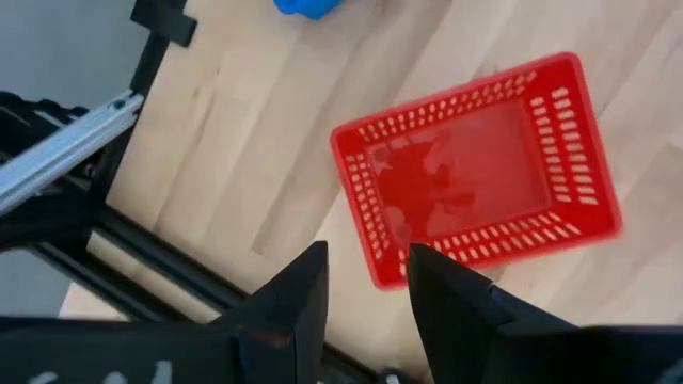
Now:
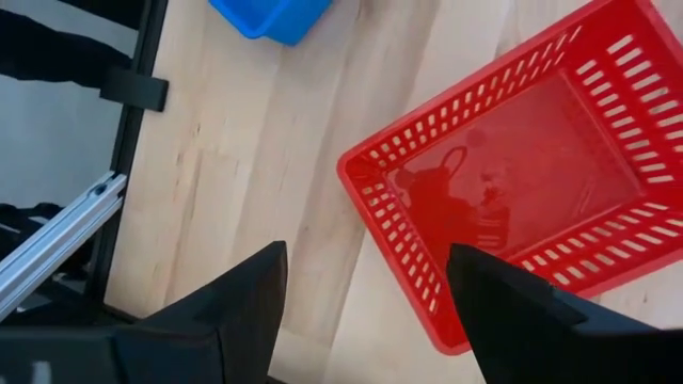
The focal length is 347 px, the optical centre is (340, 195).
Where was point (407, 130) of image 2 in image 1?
[390, 119]
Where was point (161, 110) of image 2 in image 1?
[186, 45]
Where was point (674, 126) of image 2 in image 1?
[578, 163]
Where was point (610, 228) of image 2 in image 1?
[520, 226]
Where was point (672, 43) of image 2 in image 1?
[587, 104]
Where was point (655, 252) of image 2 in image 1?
[538, 246]
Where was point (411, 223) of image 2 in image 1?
[378, 190]
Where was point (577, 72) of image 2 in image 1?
[531, 103]
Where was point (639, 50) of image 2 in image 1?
[569, 101]
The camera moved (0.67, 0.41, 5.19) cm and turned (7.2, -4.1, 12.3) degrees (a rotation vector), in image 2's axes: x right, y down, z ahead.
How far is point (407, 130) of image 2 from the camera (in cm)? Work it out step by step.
In image 1: (390, 119)
Lens distortion: small
Corrected for the turn = (390, 119) rotated by (-7.2, 4.1, -12.3) degrees = (402, 151)
Shift in y = 151 - 130 = 21 px
Pixels from centre = 151 - 195 = -44 px
Depth = (focal length · move down - pixels from centre · move ahead) / shift = (347 · 0.41 - (-44) · 5.19) / 21 = (142.27 - (-228.36)) / 21 = 370.63 / 21 = 17.6 cm
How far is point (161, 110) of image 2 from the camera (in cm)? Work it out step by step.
In image 1: (186, 45)
Lens distortion: small
Corrected for the turn = (186, 45) rotated by (-7.2, 4.1, -12.3) degrees = (198, 128)
Shift in x = 198 - 161 = 37 px
Pixels from centre = 198 - 340 = -142 px
Depth = (focal length · move right - pixels from centre · move ahead) / shift = (347 · 0.67 - (-142) · 5.19) / 37 = (232.49 - (-736.98)) / 37 = 969.47 / 37 = 26.2 cm
